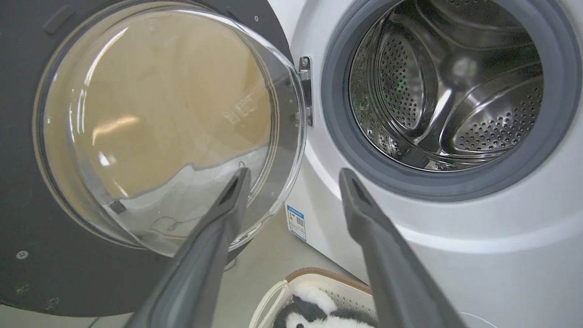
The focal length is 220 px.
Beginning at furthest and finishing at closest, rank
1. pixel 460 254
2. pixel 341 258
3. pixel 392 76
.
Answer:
pixel 392 76 > pixel 341 258 > pixel 460 254

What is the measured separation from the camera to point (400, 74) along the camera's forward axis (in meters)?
0.68

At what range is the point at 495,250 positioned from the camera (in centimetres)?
30.8

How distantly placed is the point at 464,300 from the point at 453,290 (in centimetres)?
2.1

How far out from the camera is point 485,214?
31.5cm

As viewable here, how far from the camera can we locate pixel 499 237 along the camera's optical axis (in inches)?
12.15

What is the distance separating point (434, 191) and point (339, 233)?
25.3 centimetres

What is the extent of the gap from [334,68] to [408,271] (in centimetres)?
39.4

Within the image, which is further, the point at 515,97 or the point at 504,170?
the point at 515,97

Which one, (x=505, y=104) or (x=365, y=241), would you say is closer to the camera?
(x=365, y=241)

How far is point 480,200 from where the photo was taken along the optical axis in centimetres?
31.3

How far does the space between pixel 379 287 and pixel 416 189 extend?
366 mm

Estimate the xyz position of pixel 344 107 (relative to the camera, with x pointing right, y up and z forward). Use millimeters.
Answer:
(107, 110, 446)

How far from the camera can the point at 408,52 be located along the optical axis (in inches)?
25.15

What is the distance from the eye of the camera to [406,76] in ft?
2.20

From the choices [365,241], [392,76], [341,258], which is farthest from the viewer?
[392,76]

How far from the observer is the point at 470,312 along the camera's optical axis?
36.9 centimetres

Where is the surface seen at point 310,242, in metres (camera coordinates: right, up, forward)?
(0.059, -0.236, 0.660)

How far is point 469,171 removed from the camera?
1.064 ft

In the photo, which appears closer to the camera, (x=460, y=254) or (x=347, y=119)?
(x=460, y=254)

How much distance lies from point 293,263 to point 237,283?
163 mm

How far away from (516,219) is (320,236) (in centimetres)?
40.8

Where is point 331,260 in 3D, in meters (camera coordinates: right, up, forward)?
(0.119, -0.283, 0.642)
